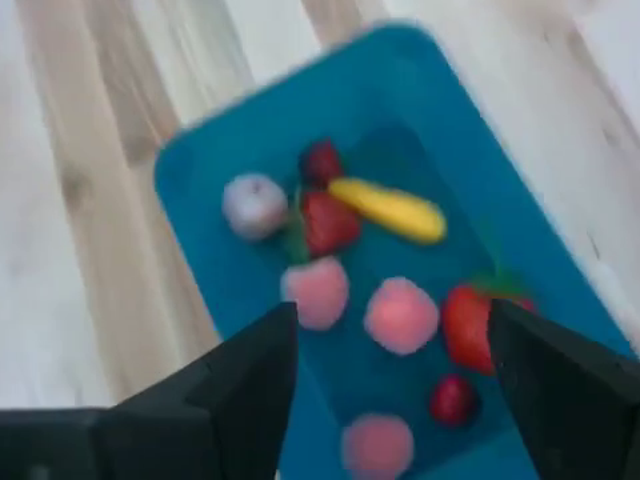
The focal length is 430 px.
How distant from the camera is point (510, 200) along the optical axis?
0.17 metres

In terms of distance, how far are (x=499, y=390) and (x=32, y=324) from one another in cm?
25.6

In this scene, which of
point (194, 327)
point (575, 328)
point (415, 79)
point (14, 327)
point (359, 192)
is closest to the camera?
point (575, 328)

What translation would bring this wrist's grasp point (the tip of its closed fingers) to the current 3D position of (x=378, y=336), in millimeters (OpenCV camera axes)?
(7, 23, 81)

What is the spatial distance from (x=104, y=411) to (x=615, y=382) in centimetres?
6.6

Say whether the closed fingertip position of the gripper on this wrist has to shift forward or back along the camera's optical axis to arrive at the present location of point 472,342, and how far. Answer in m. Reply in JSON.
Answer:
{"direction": "forward", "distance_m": 0.074}

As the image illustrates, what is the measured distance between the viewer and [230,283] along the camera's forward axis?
190mm

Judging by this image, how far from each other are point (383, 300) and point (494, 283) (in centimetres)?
5.0

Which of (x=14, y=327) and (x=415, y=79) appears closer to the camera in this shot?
(x=415, y=79)

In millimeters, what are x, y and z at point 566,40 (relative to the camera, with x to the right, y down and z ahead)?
(136, -110, 227)

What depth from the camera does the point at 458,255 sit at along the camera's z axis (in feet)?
0.70

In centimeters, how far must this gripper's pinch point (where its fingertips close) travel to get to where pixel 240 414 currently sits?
5.2

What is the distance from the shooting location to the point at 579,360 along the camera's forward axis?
0.224 feet

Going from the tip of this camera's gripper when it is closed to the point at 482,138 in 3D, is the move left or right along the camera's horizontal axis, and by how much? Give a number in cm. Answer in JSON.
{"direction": "right", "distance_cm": 4.6}

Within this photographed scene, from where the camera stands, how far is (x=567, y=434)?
0.07m

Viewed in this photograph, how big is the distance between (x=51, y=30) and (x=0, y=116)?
0.217 ft

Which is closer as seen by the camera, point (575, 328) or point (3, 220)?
point (575, 328)

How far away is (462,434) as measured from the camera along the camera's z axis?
7.72 inches

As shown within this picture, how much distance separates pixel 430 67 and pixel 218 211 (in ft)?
0.38

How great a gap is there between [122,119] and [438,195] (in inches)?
7.73

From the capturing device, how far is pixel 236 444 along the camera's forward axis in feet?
0.21

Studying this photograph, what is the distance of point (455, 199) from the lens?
0.22 meters

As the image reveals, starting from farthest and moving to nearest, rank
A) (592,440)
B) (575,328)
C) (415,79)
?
(415,79)
(575,328)
(592,440)

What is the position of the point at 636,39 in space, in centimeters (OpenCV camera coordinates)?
(17.1, -10.9, 22.0)

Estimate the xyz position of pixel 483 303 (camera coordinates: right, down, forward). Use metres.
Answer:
(0.071, 0.028, 0.183)

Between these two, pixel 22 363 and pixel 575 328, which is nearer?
pixel 575 328

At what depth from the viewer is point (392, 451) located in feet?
0.58
